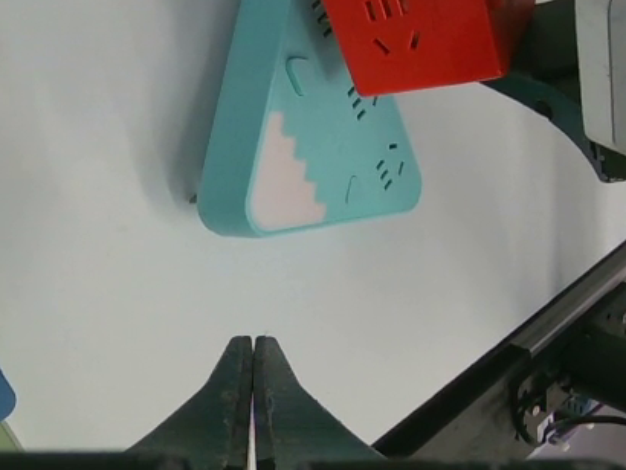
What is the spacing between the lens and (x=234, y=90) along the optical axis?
0.251 metres

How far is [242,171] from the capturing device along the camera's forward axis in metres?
0.240

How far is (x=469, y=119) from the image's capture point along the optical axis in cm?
39.7

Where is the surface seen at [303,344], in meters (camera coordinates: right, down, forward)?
(-0.006, 0.063, 0.341)

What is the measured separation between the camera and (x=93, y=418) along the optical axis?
262 mm

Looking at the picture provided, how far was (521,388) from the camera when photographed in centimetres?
51.5

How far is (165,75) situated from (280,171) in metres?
0.064

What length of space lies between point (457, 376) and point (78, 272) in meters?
0.317

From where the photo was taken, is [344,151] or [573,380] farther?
[573,380]

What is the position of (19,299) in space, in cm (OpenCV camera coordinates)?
(-11.8, 2.6, 22.9)

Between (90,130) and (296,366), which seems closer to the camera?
(90,130)

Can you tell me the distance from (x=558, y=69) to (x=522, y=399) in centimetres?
37.3

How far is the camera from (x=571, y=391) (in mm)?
559

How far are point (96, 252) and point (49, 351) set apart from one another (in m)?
0.047

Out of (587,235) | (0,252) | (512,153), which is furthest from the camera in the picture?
(587,235)

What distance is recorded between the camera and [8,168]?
21.7 cm

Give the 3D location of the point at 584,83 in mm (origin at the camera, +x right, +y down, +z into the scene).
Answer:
(63, -35, 148)

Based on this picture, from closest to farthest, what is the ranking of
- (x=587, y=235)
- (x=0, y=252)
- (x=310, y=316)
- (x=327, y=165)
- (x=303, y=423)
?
(x=303, y=423), (x=0, y=252), (x=327, y=165), (x=310, y=316), (x=587, y=235)

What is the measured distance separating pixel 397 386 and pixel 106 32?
294mm

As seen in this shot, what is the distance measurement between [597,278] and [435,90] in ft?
1.061

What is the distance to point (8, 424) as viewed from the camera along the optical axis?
0.234 metres

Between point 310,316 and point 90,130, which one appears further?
point 310,316

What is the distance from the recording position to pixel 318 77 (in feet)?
0.854
